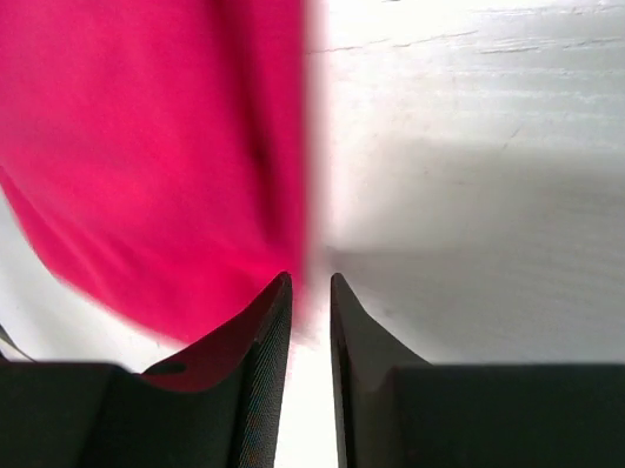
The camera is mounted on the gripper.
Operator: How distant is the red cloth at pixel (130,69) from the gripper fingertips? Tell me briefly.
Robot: Close to 9.5 centimetres.
